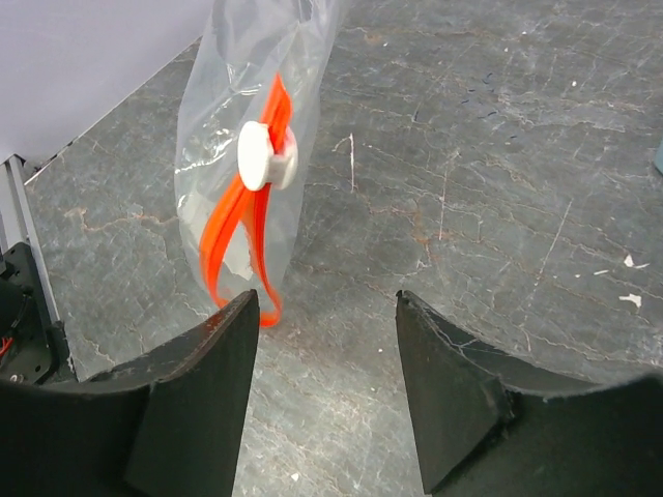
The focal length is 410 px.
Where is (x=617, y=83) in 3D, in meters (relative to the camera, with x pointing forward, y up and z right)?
(0.308, 0.128, 0.221)

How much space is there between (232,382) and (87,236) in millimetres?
421

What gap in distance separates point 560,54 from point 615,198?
0.15m

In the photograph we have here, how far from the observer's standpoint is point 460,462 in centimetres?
7.8

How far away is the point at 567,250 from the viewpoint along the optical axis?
264 millimetres

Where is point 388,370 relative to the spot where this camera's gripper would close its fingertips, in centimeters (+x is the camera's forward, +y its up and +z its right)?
(11.8, -6.3, 4.0)

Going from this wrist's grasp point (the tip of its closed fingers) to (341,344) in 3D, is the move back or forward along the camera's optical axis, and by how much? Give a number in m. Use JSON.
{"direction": "forward", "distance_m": 0.137}

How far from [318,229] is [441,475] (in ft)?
0.86

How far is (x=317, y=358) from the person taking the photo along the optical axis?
28.8 centimetres

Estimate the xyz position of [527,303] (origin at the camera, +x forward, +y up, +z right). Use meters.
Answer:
(0.257, -0.035, 0.125)

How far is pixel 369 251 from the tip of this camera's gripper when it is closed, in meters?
0.17

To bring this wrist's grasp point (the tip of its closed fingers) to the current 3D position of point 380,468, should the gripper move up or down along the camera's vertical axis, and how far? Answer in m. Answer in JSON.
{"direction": "down", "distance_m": 0.115}

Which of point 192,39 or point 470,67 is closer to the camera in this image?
point 470,67

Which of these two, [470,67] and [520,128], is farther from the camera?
[470,67]

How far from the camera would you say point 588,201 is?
0.27 m

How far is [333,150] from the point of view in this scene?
378 mm

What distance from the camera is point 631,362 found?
224 mm

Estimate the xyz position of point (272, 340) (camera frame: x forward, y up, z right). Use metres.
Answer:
(0.307, -0.069, -0.044)

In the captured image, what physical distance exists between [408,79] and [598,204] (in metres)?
0.21

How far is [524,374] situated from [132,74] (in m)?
0.71

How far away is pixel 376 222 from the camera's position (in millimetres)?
325

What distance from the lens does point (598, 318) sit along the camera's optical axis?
239mm

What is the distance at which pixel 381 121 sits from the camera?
0.37 meters

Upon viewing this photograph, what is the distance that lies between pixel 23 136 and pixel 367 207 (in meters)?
0.57

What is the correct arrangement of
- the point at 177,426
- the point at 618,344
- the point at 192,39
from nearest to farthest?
the point at 177,426, the point at 618,344, the point at 192,39

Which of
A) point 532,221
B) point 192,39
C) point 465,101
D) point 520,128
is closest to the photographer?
point 532,221

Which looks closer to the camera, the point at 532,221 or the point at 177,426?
the point at 177,426
